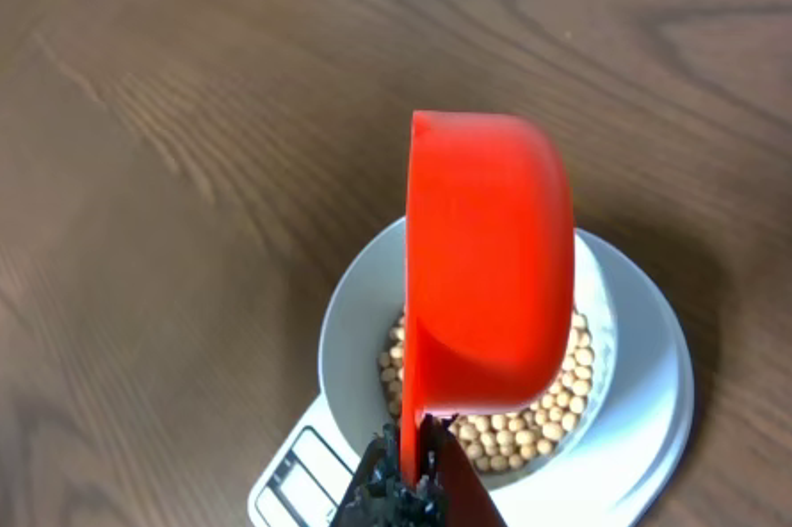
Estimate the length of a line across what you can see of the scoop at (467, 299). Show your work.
True span ≈ 2.7 cm
Edges: (407, 297), (572, 303)
Apparent span = √((572 − 407)² + (303 − 297)²) = 165 px
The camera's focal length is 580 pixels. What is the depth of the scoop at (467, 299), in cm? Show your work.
Distance from the camera = focal length × true span ÷ apparent span = 580 × 2.7 ÷ 165 = 9.5 cm
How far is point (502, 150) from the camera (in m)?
0.101
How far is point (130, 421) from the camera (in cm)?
39.6
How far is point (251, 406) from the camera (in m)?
0.356
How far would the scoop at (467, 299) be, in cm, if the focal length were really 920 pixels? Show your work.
Distance from the camera = focal length × true span ÷ apparent span = 920 × 2.7 ÷ 165 = 15.1 cm
